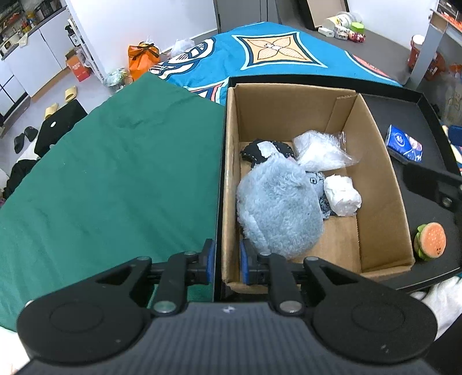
Which horizontal direction does the blue-and-white tissue pack at pixel (398, 141) take toward the green cloth at pixel (127, 186) in this image, right or left?
(A) right
(B) left
-> B
So in this shot, is the grey plush toy at pixel (279, 215) right or left of the green cloth at pixel (127, 186)?
(A) left
(B) right
-> B
For horizontal centring in the photo, must the cardboard box at pixel (371, 244) travel left or right?
(A) right
(B) left
-> B
With an aperture of 7 centimeters, is the gripper wide enough for the grey plush toy at pixel (279, 215)?
(A) Yes
(B) No
-> A
To end up at the green cloth at pixel (127, 186), does the grey plush toy at pixel (279, 215) have to move farther from the camera or closer to it?
(A) farther
(B) closer
-> A
When the blue-and-white tissue pack at pixel (398, 141) is moved to the cardboard box at pixel (371, 244), is the motion up or down in the image?
(A) down
(B) up
-> A
